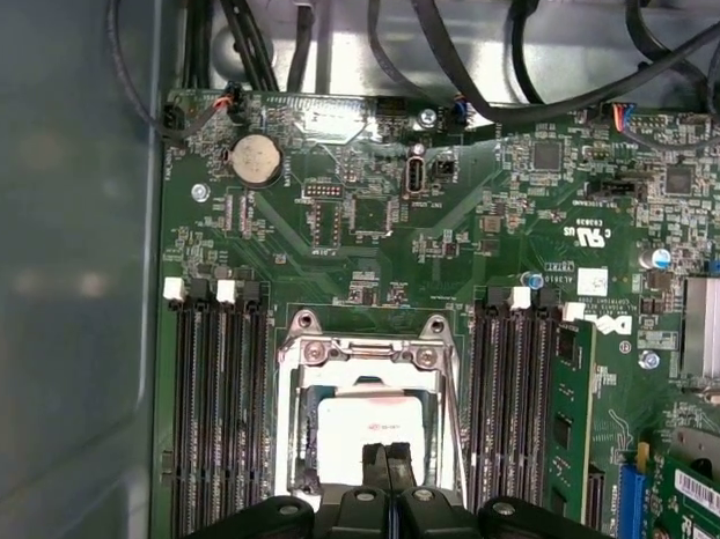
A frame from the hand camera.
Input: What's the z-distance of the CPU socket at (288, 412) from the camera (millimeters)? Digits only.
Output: 194
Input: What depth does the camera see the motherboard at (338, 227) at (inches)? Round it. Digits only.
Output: 8
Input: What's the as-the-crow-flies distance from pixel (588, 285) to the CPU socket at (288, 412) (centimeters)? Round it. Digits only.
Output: 14
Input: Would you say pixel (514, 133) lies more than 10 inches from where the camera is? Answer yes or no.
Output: No
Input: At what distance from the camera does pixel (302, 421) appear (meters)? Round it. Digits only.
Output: 0.19
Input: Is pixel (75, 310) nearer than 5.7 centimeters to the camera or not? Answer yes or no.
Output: No
